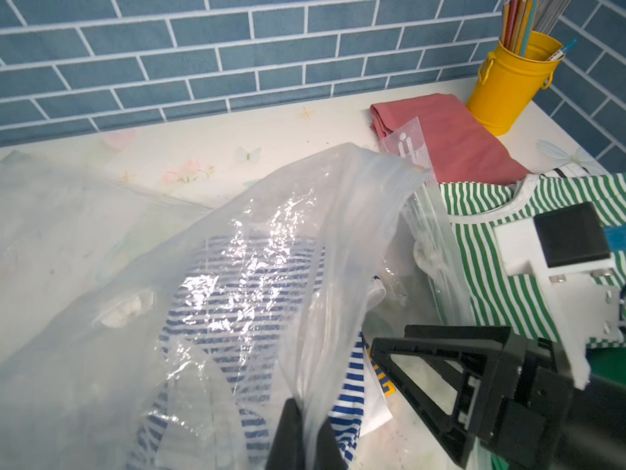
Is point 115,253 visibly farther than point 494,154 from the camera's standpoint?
No

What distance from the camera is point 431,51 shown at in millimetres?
556

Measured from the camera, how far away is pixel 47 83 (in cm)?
39.6

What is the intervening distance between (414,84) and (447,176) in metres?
0.31

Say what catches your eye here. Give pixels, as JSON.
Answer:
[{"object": "vacuum bag", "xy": [301, 203]}]

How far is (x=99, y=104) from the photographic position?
443mm

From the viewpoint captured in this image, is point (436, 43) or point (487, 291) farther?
point (436, 43)

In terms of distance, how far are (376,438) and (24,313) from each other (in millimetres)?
413

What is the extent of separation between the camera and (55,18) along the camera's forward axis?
35.0cm

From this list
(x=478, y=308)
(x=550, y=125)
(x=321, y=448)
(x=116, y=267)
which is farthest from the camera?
(x=550, y=125)

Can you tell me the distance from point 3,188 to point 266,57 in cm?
45.2

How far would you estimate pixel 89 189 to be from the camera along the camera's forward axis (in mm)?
383

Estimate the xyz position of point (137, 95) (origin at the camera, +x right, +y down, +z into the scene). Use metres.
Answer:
(-0.305, -0.226, 0.451)

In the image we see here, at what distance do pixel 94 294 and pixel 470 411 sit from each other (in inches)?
14.95

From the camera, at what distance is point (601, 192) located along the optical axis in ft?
1.08

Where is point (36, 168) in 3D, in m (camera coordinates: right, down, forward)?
(-0.433, -0.098, 0.396)

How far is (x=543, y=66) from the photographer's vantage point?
0.41 m

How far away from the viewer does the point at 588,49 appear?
496mm
